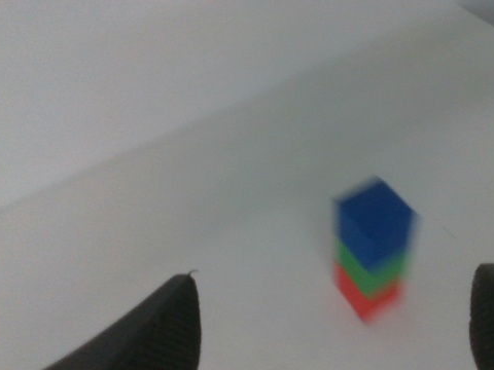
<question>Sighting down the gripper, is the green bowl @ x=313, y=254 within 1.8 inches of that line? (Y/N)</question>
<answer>No green bowl in view, so I can't say.</answer>
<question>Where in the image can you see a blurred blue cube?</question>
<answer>x=375, y=220</answer>
